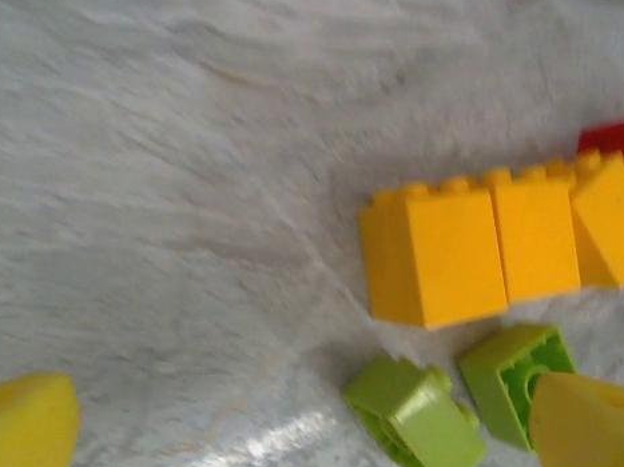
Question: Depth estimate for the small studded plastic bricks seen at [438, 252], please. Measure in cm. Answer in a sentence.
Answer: The small studded plastic bricks seen at [438, 252] appears at a camera distance of 15.8 centimetres.

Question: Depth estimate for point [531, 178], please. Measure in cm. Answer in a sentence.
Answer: Point [531, 178] appears at a camera distance of 17.9 centimetres.

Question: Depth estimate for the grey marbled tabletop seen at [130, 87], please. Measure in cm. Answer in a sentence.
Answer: The grey marbled tabletop seen at [130, 87] appears at a camera distance of 15.6 centimetres.

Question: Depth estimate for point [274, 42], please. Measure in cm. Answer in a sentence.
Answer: Point [274, 42] appears at a camera distance of 17.6 centimetres.

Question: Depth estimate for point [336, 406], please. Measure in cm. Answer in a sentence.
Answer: Point [336, 406] appears at a camera distance of 17.7 centimetres.

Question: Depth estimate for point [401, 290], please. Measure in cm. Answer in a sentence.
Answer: Point [401, 290] appears at a camera distance of 16.4 centimetres.

